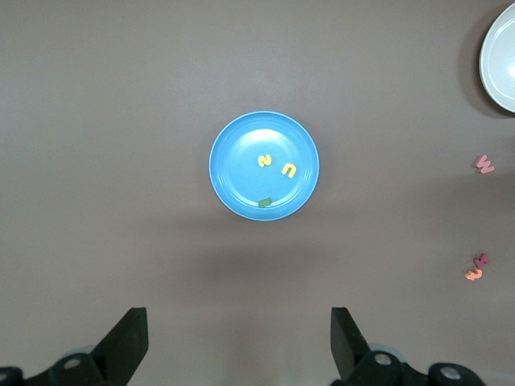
Query: Suppose the cream-pink plate near (500, 56) and a cup placed at the exact middle of the image trade positions. Which way does the cream-pink plate near (500, 56) travel, right or left? Answer in JSON.
Result: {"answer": "left"}
Query: With the camera held level facing south, which way from centre lies the cream-pink plate near (500, 56), east or west? Answer in JSON.
Result: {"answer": "west"}
